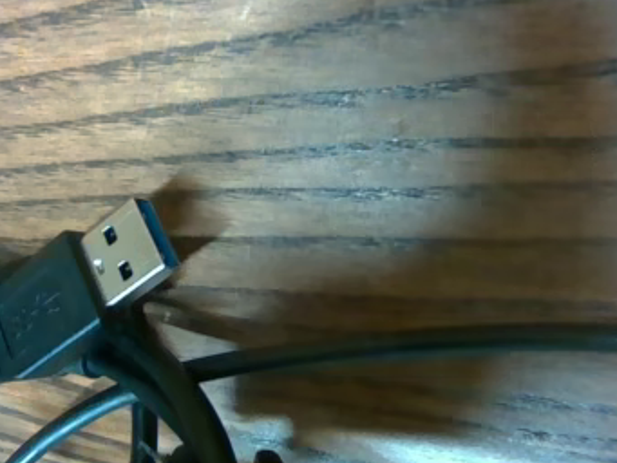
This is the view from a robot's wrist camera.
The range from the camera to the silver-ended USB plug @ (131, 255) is nine centimetres.
